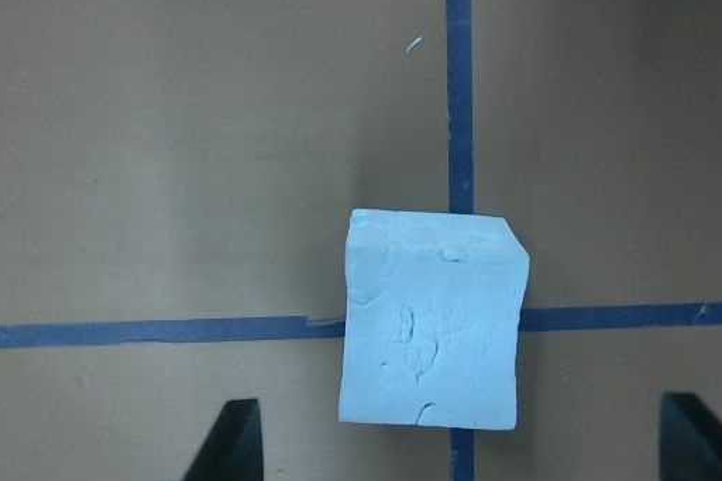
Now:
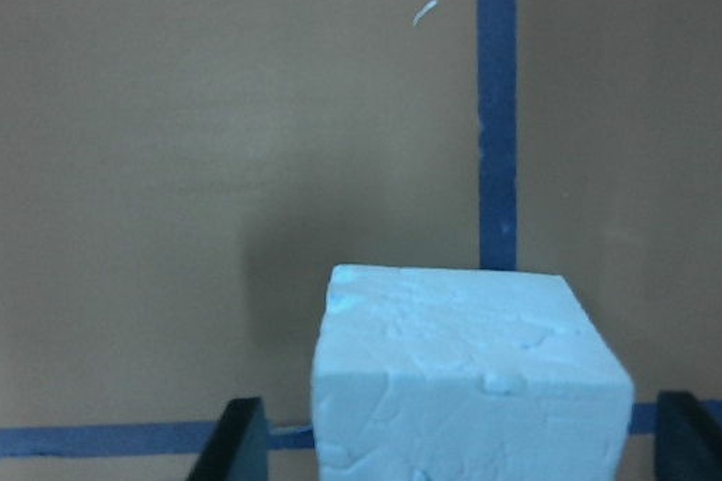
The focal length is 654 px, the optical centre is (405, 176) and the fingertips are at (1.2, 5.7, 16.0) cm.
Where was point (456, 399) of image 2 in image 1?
[427, 264]
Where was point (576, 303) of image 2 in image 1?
[508, 229]
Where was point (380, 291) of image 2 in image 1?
[384, 220]
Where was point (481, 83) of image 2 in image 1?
[450, 90]
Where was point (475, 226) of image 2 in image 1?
[446, 184]
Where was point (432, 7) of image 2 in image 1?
[418, 41]
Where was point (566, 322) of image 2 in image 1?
[498, 235]
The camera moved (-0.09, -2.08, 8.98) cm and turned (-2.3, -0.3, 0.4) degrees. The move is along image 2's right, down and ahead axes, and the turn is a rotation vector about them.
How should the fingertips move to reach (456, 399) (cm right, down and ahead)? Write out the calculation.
Same point in image 1: (427, 264)
Lens distortion: small
Corrected for the turn = (427, 264) rotated by (2.3, 0.3, -0.4) degrees = (431, 237)
Disparity in y = 237 - 399 = -162 px
Pixels from centre = 237 - 176 = 61 px
Depth = (focal length · move down - pixels from centre · move ahead) / disparity = (654 · (-2.08) - 61 · 8.98) / (-162) = (-1360.32 - 547.78) / (-162) = -1908.1 / (-162) = 11.8 cm
Right of the camera = (x - centre x) · depth / focal length = (456 - 405) · 11.8 / 654 = 0.9 cm
Down from the camera = (y - centre y) · depth / focal length = (399 - 176) · 11.8 / 654 = 4.0 cm
Offset = (right, down, depth) - fingertips = (0.9, 4.0, 11.8) - (1.2, 5.7, 16.0) = (-0.3, -1.7, -4.2) cm
Between the fingers? no
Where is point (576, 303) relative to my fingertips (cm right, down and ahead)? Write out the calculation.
Same point in image 1: (508, 229)
Lens distortion: small
Corrected for the turn = (508, 229) rotated by (2.3, 0.3, -0.4) degrees = (512, 202)
Disparity in y = 202 - 303 = -101 px
Pixels from centre = 202 - 176 = 26 px
Depth = (focal length · move down - pixels from centre · move ahead) / disparity = (654 · (-2.08) - 26 · 8.98) / (-101) = (-1360.32 - 233.48) / (-101) = -1593.8 / (-101) = 15.8 cm
Right of the camera = (x - centre x) · depth / focal length = (576 - 405) · 15.8 / 654 = 4.1 cm
Down from the camera = (y - centre y) · depth / focal length = (303 - 176) · 15.8 / 654 = 3.1 cm
Offset = (right, down, depth) - fingertips = (4.1, 3.1, 15.8) - (1.2, 5.7, 16.0) = (2.9, -2.6, -0.2) cm
Between the fingers? no
